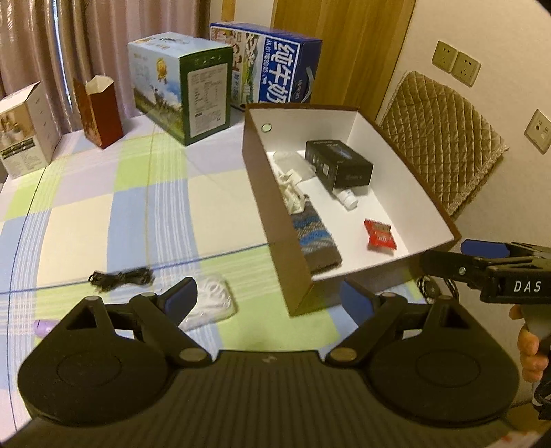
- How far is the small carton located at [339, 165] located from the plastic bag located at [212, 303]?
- Approximately 28.8 cm.
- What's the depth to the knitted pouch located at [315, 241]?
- Approximately 36.3 cm.
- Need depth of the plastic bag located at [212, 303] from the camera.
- Approximately 29.7 cm.
